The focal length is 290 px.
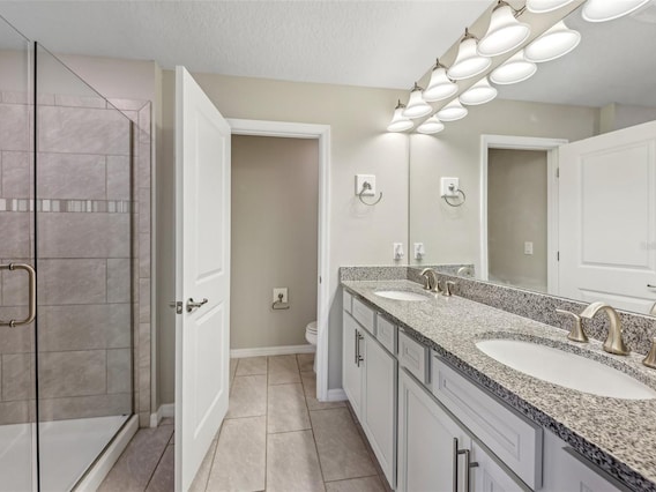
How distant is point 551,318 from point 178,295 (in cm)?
154

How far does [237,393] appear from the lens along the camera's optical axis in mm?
2191

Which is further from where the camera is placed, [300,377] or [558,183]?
[300,377]

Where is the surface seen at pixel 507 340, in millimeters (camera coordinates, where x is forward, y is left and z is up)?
(1043, -620, -328)

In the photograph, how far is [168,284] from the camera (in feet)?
6.30

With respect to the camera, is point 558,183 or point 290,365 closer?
point 558,183

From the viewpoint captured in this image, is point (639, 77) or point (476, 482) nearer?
point (476, 482)

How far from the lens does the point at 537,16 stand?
134 cm

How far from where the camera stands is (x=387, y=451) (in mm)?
1292

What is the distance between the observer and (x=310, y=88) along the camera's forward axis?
2104mm

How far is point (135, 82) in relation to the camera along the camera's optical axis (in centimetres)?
181

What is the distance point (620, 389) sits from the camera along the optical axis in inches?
30.8

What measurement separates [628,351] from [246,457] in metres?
1.71

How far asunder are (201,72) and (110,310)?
5.58 feet

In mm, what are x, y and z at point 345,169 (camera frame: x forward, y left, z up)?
(2142, -121, 570)

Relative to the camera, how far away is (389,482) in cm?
126

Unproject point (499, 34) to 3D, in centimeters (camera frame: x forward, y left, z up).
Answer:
(122, -69, 86)

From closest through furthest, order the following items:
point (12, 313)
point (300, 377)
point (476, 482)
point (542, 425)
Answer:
point (542, 425) → point (476, 482) → point (12, 313) → point (300, 377)

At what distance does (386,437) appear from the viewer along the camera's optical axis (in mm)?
1313

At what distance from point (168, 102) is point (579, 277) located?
243 cm

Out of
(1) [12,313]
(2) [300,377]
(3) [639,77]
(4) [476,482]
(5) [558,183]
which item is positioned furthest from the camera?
(2) [300,377]

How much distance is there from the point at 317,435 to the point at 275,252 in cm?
168

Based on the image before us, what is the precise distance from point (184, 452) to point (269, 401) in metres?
0.89
